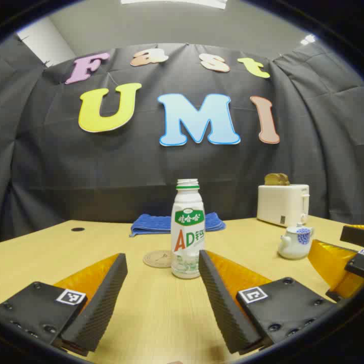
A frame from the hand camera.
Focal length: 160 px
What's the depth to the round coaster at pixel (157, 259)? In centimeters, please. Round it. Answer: I'd say 36 cm.
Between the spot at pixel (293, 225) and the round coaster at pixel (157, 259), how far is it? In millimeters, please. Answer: Somewhere around 498 mm.
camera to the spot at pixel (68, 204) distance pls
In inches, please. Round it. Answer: Depth: 26 in.
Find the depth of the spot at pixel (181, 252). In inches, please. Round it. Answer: 10 in.
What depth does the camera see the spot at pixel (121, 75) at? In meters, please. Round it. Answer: Somewhere near 0.72 m.
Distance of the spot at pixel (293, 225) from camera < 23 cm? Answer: no
